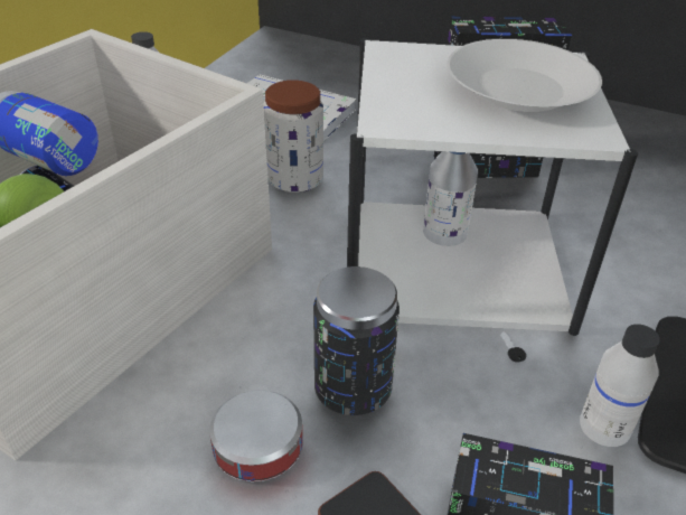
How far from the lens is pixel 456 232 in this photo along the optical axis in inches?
35.42

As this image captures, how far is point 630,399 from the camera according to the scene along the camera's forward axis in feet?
2.099

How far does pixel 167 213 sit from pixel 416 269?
0.312m

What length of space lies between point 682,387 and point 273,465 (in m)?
0.433

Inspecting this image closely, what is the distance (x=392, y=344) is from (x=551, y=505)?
0.202 m

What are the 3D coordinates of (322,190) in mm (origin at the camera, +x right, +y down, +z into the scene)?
(-28, -95, 1021)

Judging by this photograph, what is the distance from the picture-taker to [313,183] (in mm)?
1011

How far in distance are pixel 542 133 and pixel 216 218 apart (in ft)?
1.171

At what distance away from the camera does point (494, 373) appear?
2.489ft

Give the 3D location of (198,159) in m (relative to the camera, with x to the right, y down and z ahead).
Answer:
(-0.145, -0.098, 0.731)

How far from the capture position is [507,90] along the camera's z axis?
2.435 feet

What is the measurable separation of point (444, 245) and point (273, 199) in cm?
25.2

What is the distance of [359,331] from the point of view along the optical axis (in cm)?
63.7

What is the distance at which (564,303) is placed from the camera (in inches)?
32.71

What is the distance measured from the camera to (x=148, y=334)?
76.6 cm

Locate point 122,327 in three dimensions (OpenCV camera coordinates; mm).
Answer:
(-221, 70, 727)

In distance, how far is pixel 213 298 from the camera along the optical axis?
33.22 inches
